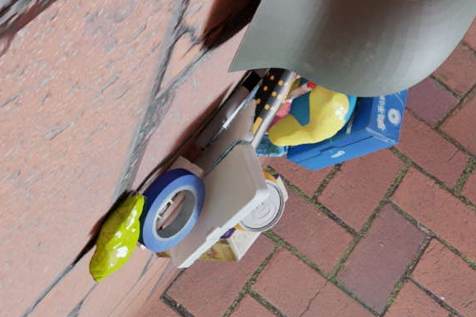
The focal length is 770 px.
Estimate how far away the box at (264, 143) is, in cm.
113.5
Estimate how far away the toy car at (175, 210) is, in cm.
86.0
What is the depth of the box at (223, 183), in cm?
90.2
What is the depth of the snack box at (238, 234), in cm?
106.0
